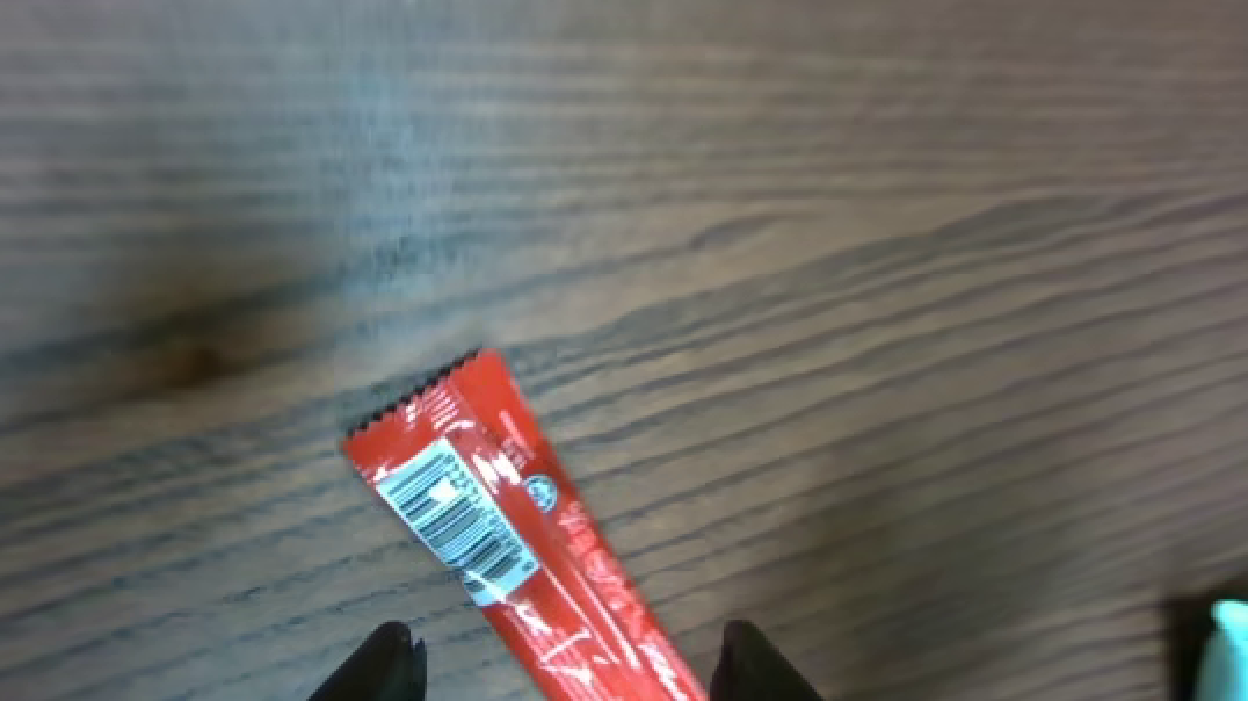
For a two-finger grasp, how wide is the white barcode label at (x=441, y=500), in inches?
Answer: about 0.6 inches
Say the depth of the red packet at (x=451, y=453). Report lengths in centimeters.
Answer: about 14.9 centimeters
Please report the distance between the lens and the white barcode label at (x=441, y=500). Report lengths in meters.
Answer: about 0.150 meters
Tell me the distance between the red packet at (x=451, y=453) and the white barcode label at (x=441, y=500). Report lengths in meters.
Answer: about 0.009 meters
